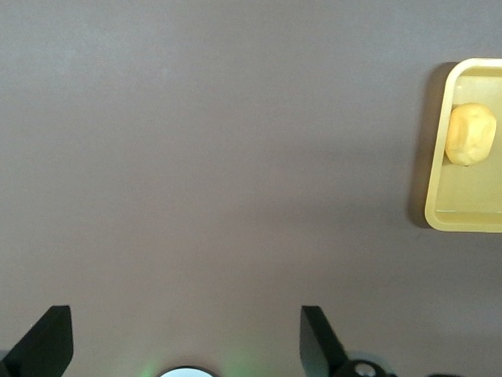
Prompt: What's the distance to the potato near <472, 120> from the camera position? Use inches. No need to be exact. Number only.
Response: 21

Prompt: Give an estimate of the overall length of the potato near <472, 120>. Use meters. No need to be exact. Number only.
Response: 0.09

